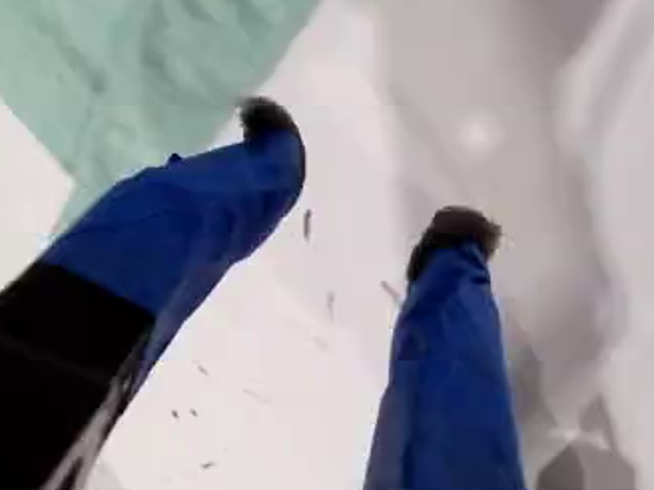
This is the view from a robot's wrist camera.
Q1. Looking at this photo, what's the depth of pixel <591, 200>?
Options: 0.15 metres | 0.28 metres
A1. 0.28 metres

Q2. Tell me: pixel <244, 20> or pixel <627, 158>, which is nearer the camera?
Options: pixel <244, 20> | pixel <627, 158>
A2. pixel <627, 158>

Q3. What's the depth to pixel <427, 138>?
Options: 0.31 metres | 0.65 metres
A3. 0.31 metres

